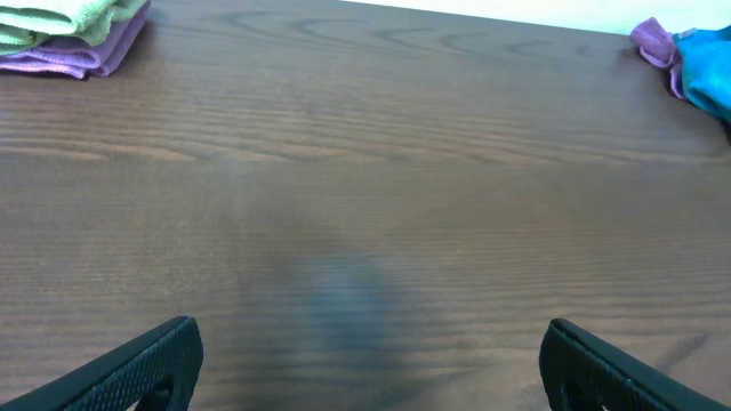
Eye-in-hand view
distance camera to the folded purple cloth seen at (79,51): 30.8 cm
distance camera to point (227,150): 30.4 cm
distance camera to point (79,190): 25.3 cm
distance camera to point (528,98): 45.4 cm
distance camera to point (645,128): 46.3 cm
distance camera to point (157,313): 21.0 cm
